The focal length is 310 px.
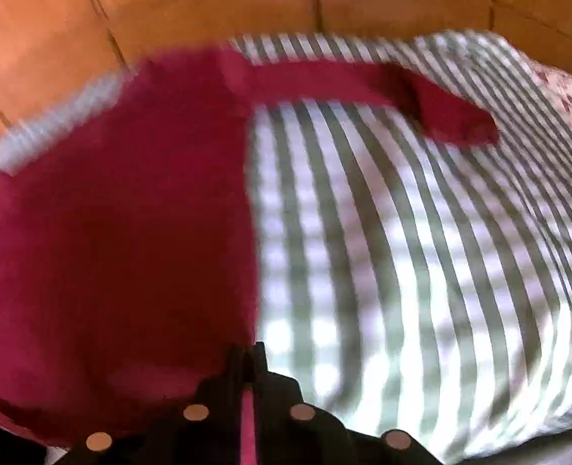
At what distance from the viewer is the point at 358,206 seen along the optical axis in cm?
22.6

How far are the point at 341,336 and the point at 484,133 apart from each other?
290mm

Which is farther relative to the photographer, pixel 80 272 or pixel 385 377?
pixel 80 272

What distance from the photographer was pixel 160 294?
169 millimetres

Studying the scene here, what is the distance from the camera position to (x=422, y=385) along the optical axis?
0.514 ft

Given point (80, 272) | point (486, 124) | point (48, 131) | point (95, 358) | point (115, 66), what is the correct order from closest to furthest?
point (95, 358) → point (80, 272) → point (486, 124) → point (48, 131) → point (115, 66)

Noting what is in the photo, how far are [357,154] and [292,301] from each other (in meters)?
0.151

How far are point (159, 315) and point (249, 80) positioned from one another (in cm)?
30.2

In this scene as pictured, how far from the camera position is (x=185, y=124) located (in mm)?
291

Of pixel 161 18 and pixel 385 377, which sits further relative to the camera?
pixel 161 18

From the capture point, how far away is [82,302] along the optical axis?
0.173m

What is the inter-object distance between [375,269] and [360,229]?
0.034 meters

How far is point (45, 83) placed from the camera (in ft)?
1.592

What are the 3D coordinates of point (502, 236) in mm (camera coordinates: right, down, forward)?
(180, -5, 211)

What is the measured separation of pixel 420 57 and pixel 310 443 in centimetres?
54.5

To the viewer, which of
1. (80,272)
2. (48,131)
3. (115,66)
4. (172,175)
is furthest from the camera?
(115,66)

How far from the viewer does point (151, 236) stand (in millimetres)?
200

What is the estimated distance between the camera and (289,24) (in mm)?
498

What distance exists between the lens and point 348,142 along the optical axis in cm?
28.2

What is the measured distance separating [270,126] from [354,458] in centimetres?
29.6

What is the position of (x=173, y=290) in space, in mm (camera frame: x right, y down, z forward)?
(-65, 33, 169)

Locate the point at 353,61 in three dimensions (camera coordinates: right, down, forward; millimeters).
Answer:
(109, -258, 407)

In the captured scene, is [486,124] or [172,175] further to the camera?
[486,124]
